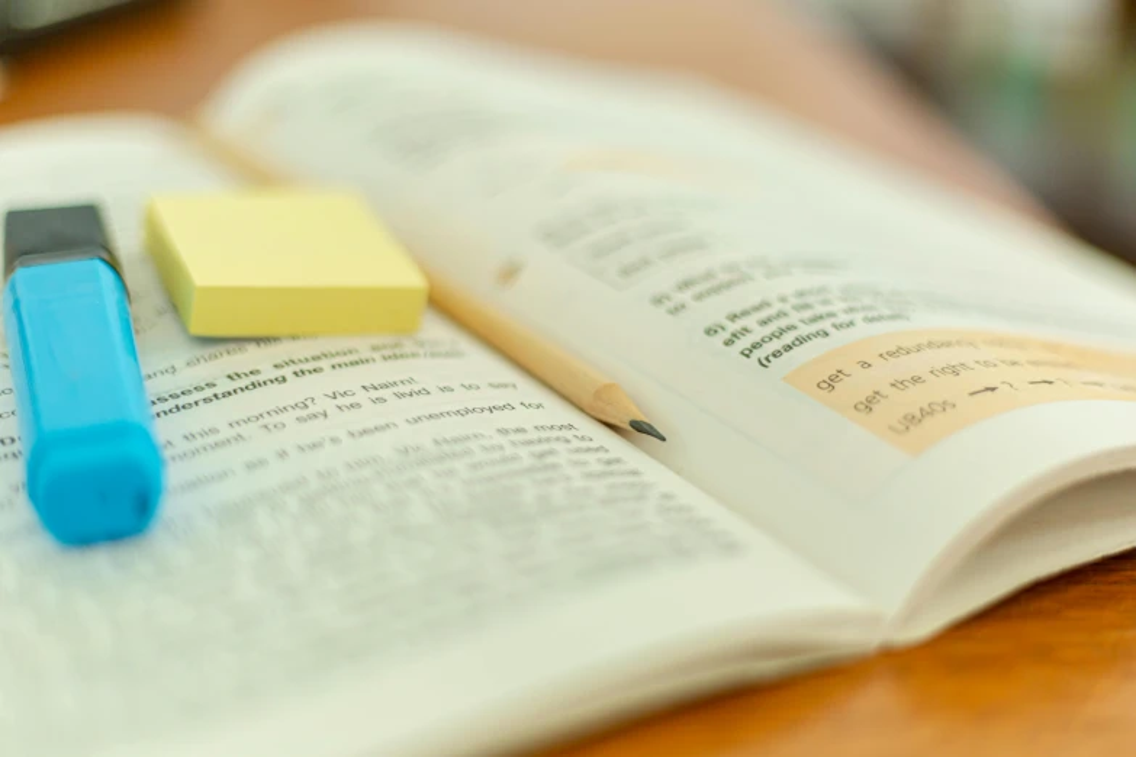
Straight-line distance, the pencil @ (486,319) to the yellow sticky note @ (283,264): 40 mm.
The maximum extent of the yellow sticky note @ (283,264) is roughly 53 mm.
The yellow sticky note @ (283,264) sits 323 mm from the camera.
